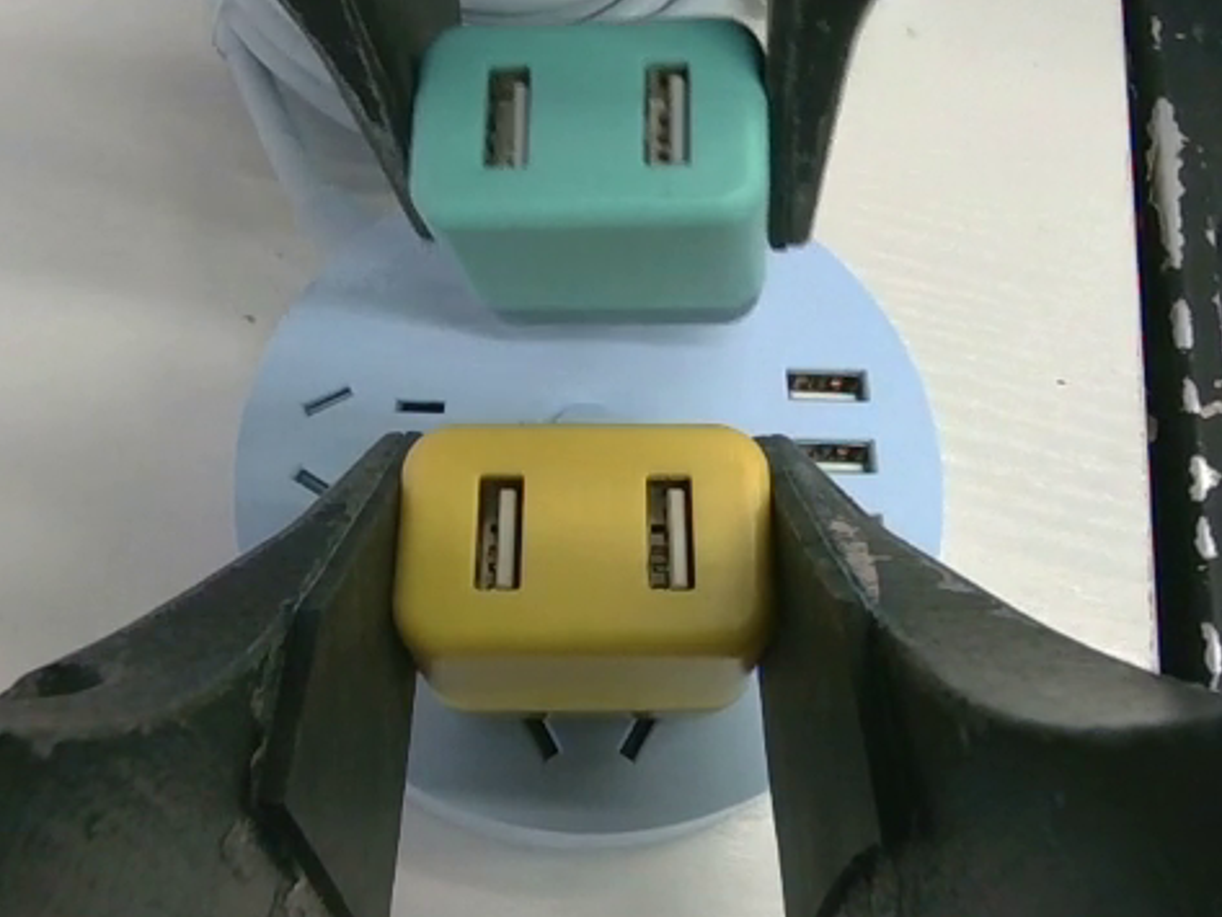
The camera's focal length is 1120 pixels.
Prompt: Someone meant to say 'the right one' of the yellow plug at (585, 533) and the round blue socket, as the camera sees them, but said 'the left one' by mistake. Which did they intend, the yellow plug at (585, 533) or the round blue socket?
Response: the yellow plug

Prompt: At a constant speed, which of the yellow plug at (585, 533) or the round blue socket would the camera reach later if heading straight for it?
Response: the round blue socket

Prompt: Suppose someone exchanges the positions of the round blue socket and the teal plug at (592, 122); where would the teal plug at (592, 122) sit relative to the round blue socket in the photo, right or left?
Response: left

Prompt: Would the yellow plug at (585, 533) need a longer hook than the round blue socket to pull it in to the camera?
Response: no

